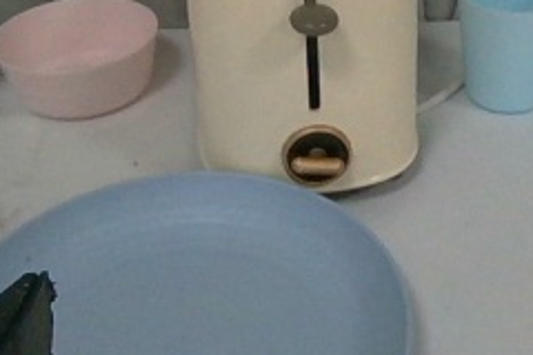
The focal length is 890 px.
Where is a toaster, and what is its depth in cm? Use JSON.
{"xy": [303, 7], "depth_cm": 45.6}
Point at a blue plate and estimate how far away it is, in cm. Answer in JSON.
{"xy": [234, 325], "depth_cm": 44.2}
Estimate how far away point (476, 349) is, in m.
0.432
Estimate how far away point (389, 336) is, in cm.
41.5
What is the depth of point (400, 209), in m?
0.527
